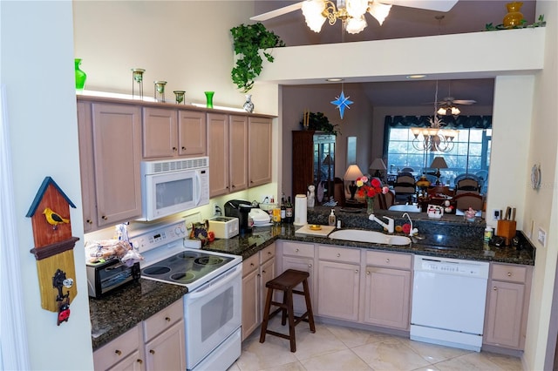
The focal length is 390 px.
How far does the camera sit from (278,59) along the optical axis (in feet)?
13.1

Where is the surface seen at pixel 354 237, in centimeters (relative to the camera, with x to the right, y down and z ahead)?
(79, 54, 411)

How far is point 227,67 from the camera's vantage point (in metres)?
4.15

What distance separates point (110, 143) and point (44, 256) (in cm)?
107

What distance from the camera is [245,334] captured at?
11.2 feet

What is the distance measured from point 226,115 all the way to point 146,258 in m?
1.42

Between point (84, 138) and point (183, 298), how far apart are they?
116cm

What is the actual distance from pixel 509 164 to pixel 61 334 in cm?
367

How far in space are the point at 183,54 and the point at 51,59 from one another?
2.19 m

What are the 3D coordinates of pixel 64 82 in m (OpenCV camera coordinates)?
(-0.81, -0.39, 1.49)

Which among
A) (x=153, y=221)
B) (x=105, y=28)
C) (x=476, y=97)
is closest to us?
(x=105, y=28)

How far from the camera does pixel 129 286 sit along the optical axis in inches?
99.3

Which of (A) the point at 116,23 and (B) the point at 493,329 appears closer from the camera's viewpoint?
(A) the point at 116,23

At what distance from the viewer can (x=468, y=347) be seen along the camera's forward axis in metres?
3.47

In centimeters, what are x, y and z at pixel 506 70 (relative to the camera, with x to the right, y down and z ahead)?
(188, -95, 327)

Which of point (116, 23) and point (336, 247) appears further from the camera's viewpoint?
point (336, 247)

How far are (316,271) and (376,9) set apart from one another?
2434 millimetres

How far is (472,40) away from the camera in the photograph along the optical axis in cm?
330

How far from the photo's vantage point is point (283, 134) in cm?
587

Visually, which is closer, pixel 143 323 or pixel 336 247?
pixel 143 323

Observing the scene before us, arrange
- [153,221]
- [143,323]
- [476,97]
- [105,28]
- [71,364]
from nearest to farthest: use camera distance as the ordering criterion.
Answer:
[71,364] < [143,323] < [105,28] < [153,221] < [476,97]

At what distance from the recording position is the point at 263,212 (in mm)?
4195

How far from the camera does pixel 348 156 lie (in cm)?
904
